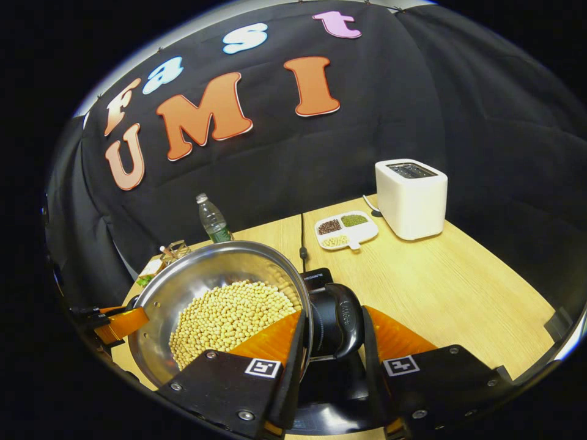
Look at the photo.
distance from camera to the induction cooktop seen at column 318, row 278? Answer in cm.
30.9 cm
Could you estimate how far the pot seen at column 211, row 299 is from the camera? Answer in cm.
24.7 cm
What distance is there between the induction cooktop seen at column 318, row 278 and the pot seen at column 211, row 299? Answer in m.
0.177 m
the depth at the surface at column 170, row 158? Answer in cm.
58.9 cm
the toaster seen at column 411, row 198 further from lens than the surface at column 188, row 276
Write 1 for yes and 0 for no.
1
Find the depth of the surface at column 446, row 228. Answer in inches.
13.7 in
